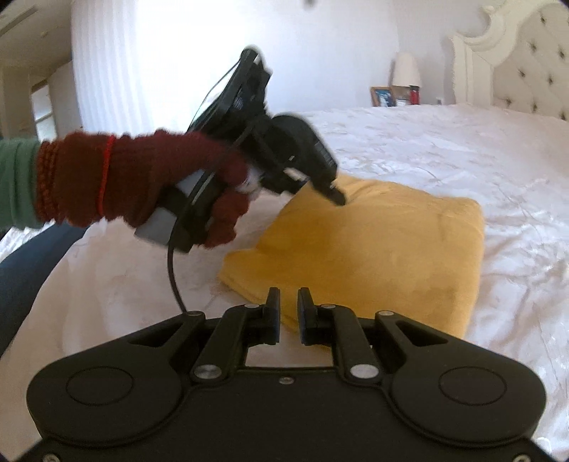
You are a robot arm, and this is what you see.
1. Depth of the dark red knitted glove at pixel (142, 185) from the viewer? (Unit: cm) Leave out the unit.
15.4
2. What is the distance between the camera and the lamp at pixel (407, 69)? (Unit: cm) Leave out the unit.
121.0
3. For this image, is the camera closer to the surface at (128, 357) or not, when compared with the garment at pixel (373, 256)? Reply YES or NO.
YES.
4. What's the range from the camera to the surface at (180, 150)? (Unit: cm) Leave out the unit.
15.9
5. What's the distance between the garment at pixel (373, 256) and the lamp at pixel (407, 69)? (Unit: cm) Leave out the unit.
155.6
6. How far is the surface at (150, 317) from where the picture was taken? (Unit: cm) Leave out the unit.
16.6
